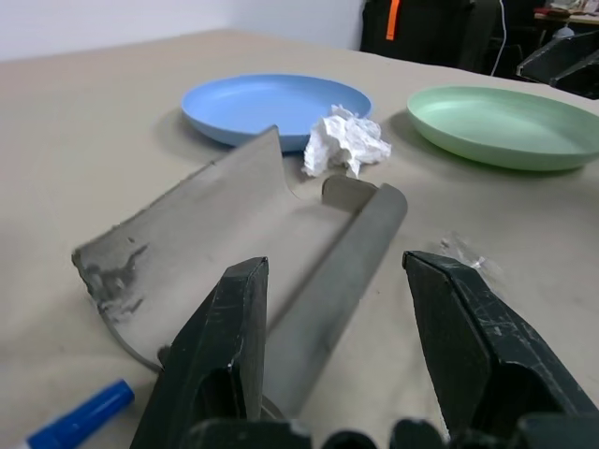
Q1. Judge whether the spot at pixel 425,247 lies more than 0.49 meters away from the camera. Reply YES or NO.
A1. NO

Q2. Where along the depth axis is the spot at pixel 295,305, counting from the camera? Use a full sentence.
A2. In this image, the depth of the spot at pixel 295,305 is roughly 14.8 centimeters.

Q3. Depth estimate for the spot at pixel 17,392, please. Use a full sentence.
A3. The camera sees the spot at pixel 17,392 at a depth of 14.2 centimeters.

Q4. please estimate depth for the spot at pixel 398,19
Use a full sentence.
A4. The spot at pixel 398,19 sits 116.5 centimeters from the camera.

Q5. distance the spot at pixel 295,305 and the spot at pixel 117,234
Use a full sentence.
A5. From the spot at pixel 295,305 to the spot at pixel 117,234 it is 7.4 centimeters.

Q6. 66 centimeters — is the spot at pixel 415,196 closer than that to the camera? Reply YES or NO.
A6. YES

